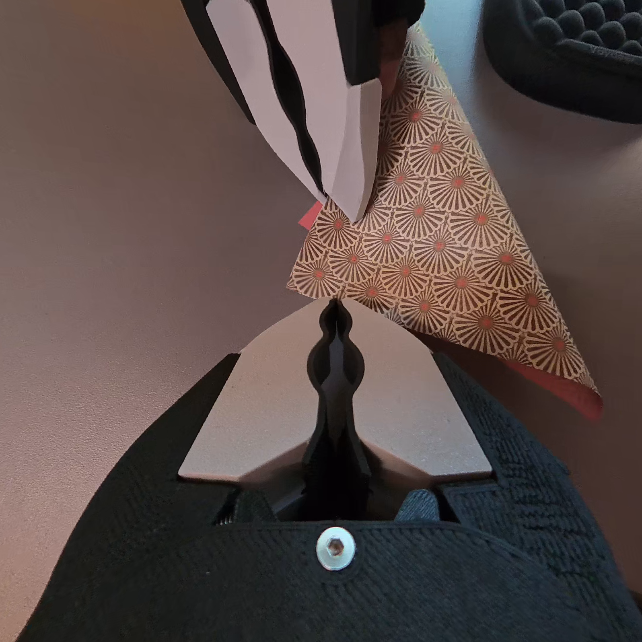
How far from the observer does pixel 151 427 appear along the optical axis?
75 mm

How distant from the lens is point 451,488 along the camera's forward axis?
0.197 feet

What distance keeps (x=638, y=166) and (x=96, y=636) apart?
10.73 inches

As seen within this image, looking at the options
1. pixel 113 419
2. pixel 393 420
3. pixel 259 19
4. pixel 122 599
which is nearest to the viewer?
pixel 122 599

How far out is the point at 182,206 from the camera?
6.23 inches

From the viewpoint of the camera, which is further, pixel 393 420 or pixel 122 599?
pixel 393 420

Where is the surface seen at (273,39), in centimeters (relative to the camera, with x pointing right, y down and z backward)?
(-1.6, -9.8, -11.5)

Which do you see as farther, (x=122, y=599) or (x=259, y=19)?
(x=259, y=19)

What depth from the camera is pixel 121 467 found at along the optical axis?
6.7 cm

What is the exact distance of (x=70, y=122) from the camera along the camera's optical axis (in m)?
0.169

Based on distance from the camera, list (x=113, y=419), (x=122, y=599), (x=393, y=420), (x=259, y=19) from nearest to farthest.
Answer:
(x=122, y=599) < (x=393, y=420) < (x=259, y=19) < (x=113, y=419)

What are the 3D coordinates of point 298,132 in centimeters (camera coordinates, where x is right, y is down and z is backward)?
(-0.8, -7.4, -12.9)

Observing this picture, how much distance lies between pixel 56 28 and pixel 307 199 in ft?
0.548

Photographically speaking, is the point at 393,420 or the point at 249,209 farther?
the point at 249,209

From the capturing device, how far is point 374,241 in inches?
5.62

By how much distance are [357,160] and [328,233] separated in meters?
0.035

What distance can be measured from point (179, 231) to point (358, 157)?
0.290 ft

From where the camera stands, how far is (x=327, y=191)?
13.7 cm

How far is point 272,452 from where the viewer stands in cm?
6.8

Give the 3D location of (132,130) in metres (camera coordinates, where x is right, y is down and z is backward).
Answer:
(-0.093, -0.095, -0.169)

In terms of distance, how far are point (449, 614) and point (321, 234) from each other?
134 mm

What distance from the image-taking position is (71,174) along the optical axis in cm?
16.1

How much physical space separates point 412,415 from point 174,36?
23.4 centimetres
